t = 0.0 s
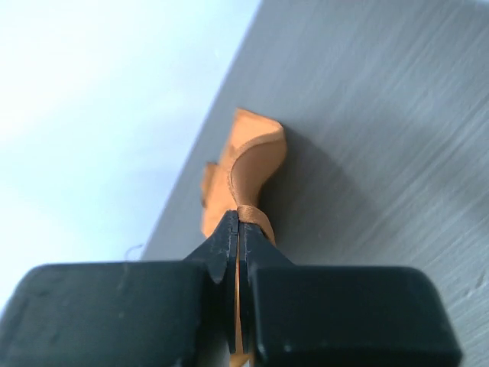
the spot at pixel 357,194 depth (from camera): 366 mm
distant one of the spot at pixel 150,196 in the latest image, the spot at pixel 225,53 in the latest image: the spot at pixel 150,196 in the latest image
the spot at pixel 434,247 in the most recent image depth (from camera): 299 mm
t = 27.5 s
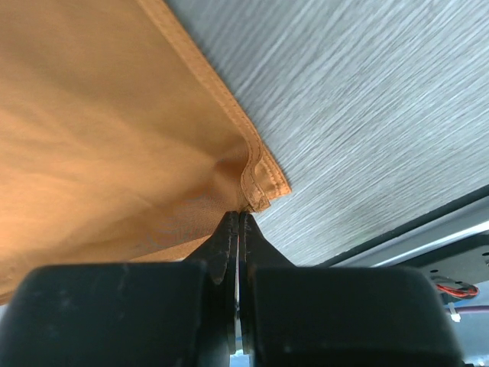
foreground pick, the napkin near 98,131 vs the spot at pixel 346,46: the spot at pixel 346,46
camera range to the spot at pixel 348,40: 112 mm
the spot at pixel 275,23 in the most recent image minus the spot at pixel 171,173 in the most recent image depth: -63 mm
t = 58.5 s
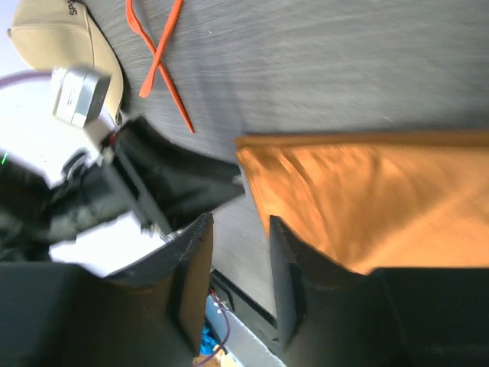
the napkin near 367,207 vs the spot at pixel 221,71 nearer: the napkin near 367,207
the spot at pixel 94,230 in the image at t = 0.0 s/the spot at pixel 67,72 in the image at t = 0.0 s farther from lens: the spot at pixel 94,230 in the image at t = 0.0 s
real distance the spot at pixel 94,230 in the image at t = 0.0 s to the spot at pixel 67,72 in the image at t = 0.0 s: 406 mm
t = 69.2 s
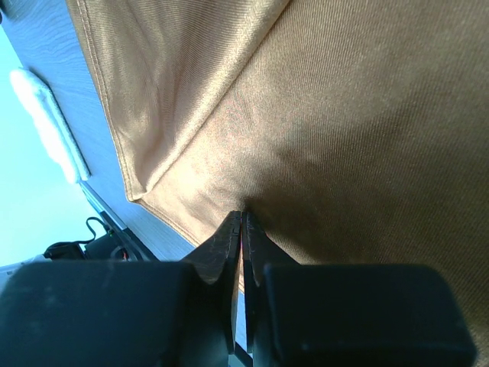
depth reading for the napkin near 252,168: 128 mm
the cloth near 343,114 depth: 84 mm
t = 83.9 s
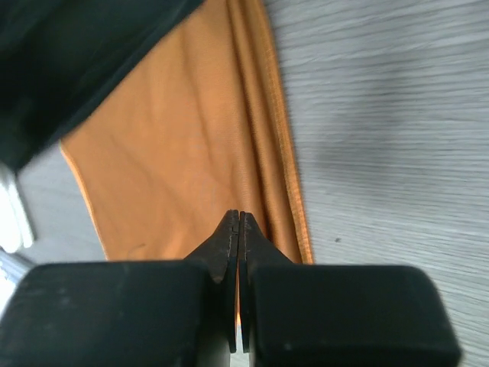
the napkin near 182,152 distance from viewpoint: 225 mm
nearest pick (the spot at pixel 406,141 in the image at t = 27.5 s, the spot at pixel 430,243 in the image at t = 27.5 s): the spot at pixel 406,141 in the image at t = 27.5 s
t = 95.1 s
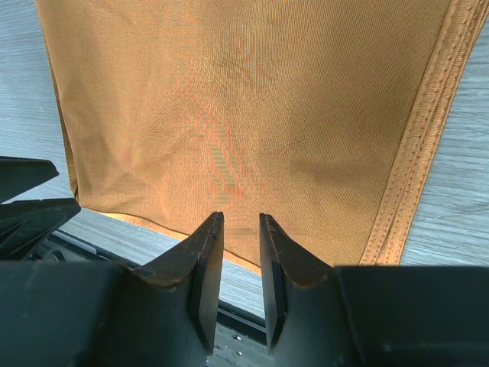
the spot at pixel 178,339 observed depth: 64 mm
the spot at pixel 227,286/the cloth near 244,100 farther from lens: the spot at pixel 227,286
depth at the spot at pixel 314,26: 127 mm
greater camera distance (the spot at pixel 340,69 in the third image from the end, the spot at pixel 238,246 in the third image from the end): the spot at pixel 238,246 in the third image from the end
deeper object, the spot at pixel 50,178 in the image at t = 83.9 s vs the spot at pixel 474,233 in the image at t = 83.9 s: the spot at pixel 50,178 in the image at t = 83.9 s
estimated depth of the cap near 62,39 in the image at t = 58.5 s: 473 mm
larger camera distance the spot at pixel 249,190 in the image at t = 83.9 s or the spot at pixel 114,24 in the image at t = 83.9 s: the spot at pixel 249,190 in the image at t = 83.9 s
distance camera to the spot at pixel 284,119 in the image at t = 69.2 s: 102 mm
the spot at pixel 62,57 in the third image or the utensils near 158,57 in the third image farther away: the spot at pixel 62,57 in the third image
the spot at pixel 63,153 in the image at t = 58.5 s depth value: 722 mm
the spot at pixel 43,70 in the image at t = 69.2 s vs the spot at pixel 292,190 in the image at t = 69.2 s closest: the spot at pixel 292,190 in the image at t = 69.2 s
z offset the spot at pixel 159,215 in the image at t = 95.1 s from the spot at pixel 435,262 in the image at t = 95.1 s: 110 mm
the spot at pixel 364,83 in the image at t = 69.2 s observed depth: 76 mm
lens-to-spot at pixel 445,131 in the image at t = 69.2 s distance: 67 mm
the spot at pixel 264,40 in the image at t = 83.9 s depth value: 160 mm
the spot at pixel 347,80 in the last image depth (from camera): 131 mm
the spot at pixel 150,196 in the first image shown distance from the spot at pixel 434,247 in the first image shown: 617 mm
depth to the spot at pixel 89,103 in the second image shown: 134 mm
